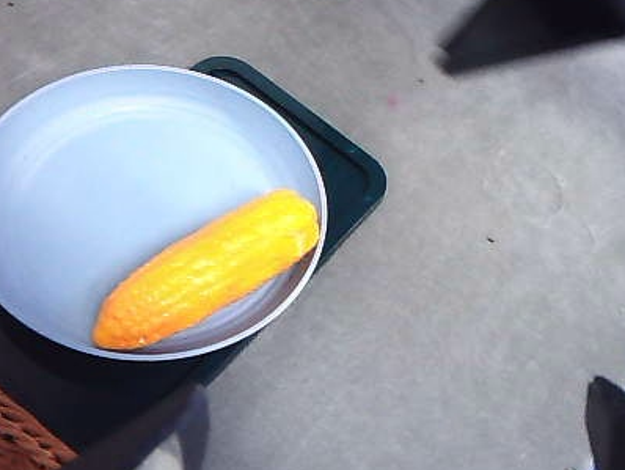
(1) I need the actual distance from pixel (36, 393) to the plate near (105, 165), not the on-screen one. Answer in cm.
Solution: 14.9 cm
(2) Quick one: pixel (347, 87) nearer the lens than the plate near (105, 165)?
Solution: no
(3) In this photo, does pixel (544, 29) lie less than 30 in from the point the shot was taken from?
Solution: yes
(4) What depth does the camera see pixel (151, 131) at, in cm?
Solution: 49.3 cm
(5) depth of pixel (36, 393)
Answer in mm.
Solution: 396 mm
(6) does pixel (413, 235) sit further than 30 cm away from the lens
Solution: yes
